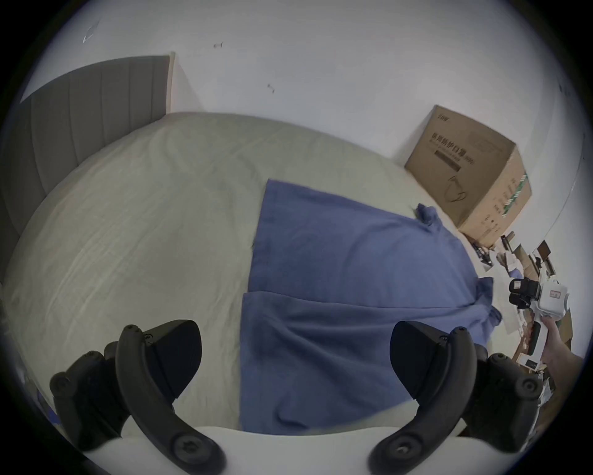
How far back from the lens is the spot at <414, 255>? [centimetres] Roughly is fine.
Approx. 31 centimetres
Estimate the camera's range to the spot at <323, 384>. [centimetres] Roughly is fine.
Approx. 13 centimetres
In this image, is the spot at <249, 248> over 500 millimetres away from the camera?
No
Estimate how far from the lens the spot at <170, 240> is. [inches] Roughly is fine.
Approx. 8 inches
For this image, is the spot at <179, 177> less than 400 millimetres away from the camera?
Yes
